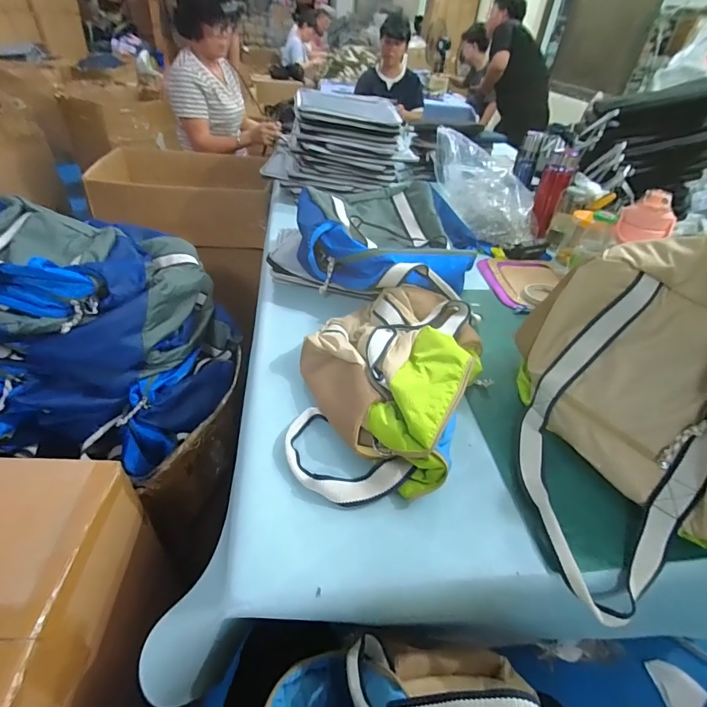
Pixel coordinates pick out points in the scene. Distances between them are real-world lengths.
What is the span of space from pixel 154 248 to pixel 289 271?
0.344m

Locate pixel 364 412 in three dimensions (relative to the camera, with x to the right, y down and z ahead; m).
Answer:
(0.014, 0.075, 0.500)

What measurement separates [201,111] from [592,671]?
7.024 ft

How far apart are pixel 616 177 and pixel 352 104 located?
73.2 cm

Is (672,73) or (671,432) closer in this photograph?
(671,432)

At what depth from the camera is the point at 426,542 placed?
43.5 centimetres

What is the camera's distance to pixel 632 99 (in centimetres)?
96.5

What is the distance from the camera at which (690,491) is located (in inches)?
17.52

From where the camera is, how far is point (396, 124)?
1060 millimetres

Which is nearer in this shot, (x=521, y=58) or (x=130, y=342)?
(x=130, y=342)

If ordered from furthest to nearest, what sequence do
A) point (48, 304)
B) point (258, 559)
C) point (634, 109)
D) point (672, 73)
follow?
point (672, 73), point (634, 109), point (48, 304), point (258, 559)

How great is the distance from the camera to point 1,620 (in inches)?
15.60

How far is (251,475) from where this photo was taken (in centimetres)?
49.1

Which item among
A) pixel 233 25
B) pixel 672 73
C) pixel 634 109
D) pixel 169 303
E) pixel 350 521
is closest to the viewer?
pixel 350 521

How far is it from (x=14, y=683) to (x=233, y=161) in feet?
5.266

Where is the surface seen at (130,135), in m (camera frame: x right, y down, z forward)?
(-1.327, -1.300, 2.349)

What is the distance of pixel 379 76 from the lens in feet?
6.886

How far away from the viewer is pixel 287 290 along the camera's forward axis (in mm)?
841

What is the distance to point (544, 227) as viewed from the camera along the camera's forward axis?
1064mm

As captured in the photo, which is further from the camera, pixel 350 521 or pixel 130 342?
pixel 130 342

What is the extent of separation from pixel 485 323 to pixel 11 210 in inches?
38.26

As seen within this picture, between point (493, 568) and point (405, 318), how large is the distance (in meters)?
0.404

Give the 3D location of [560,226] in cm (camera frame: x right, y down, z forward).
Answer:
(54.1, -33.0, 102.7)
